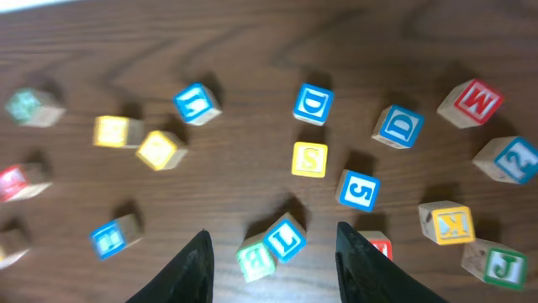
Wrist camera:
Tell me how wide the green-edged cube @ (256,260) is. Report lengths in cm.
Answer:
3.0 centimetres
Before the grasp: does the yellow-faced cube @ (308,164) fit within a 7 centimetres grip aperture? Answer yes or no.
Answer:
yes
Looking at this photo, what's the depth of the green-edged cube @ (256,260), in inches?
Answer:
10.0 inches
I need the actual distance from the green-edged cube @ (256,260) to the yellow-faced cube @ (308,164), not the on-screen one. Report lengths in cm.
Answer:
10.2 centimetres
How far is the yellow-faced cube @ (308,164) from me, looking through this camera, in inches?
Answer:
9.9 inches
